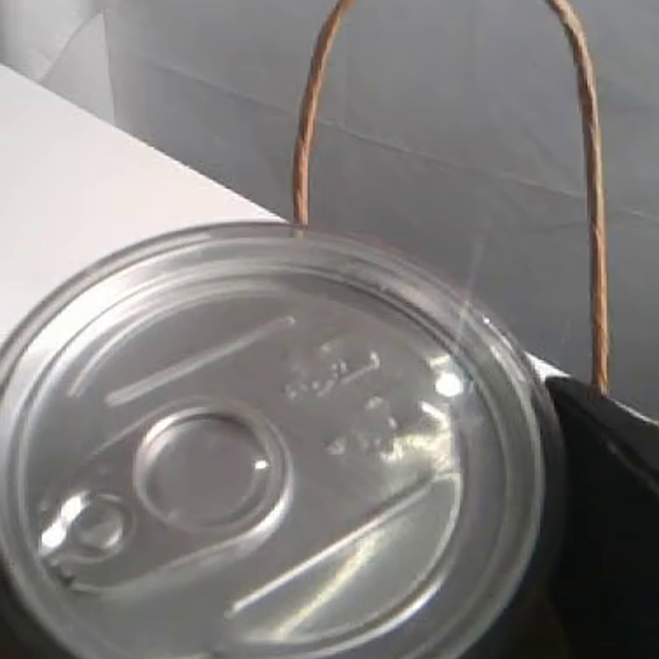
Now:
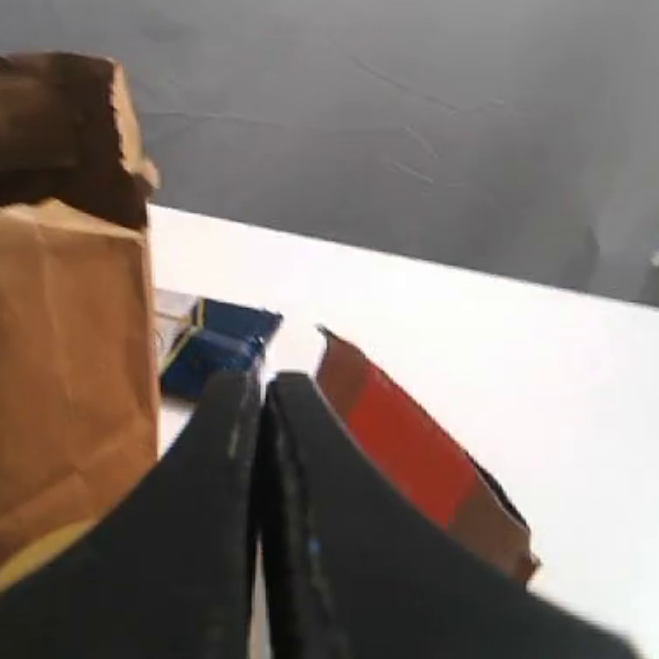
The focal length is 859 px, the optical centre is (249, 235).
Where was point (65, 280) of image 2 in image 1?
out of view
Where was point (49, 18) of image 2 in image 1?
[459, 56]
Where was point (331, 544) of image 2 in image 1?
on the gripper
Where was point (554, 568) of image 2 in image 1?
out of view
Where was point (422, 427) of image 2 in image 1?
out of view
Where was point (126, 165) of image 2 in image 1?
out of view
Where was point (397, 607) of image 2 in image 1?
on the gripper
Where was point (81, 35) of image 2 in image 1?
[491, 83]
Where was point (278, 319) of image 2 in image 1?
out of view
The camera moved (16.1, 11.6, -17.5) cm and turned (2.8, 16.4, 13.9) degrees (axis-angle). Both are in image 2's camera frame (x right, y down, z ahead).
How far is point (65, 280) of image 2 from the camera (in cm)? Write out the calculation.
Match in image 1: out of view, so can't triangulate
Depth by eye ≈ 31.2 cm
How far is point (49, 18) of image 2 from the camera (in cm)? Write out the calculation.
Match in image 1: (459, 56)
Lens distortion: small
With the camera's turn undone = (459, 56) rotated by (-2.8, -16.4, -13.9) degrees = (168, 88)
Shift in x = 168 - 49 = 119 px
Pixels from centre = 168 - 249 = -81 px
Depth = (focal length * move right - pixels from centre * move ahead) / shift = (859 * 16.1 - (-81) * (-17.5)) / 119 = (13829.9 - 1417.5) / 119 = 12412.4 / 119 = 104.3 cm
